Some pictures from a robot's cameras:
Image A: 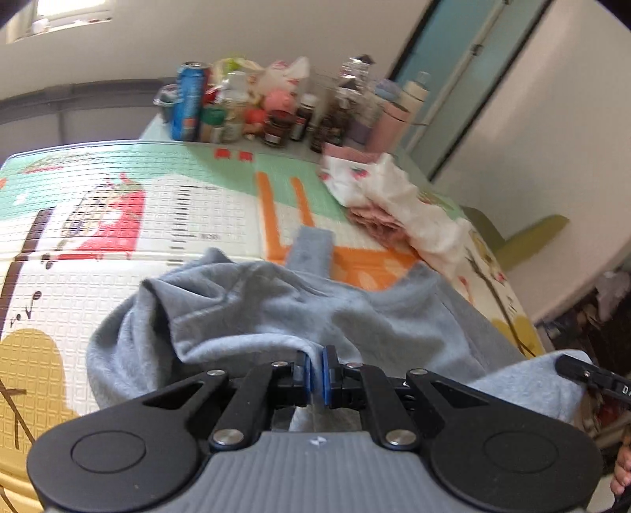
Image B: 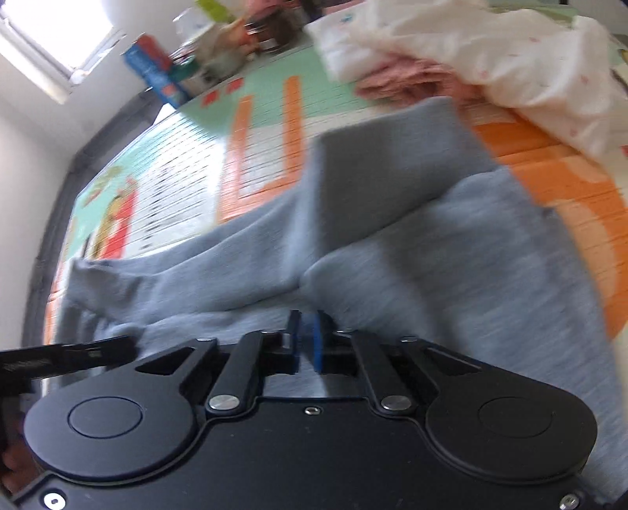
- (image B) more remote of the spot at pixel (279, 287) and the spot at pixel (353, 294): spot at pixel (279, 287)
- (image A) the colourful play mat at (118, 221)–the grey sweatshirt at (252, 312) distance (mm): 254
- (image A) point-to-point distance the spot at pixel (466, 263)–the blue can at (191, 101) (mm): 657
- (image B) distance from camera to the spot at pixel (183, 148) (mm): 371
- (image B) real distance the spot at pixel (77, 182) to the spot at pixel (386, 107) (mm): 1860
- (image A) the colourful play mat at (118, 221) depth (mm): 344
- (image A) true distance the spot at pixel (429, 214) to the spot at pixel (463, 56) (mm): 1715
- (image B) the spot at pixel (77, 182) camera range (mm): 1304
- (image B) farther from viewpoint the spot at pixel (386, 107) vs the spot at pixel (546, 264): spot at pixel (386, 107)
